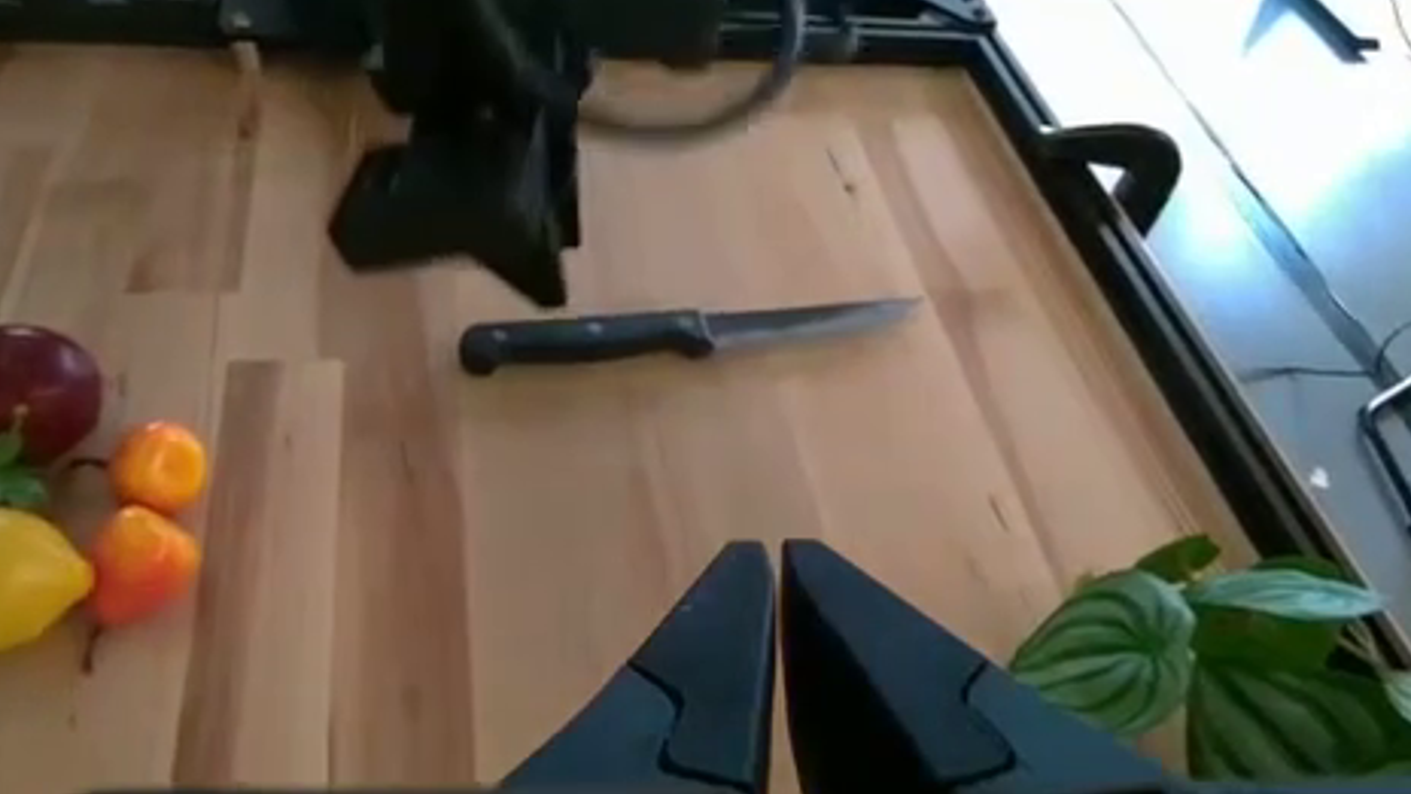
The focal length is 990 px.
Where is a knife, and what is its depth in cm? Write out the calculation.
Location: (682, 333)
Opposite edges: (459, 350), (905, 315)
Span in the image = √((905 − 459)² + (350 − 315)²) = 447 px
Physical span ≈ 20.4 cm
Distance = focal length × physical span ÷ span in the image = 990 × 20.4 ÷ 447 = 45.2 cm
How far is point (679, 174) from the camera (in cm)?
50.5
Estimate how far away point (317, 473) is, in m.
0.361
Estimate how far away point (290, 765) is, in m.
0.295
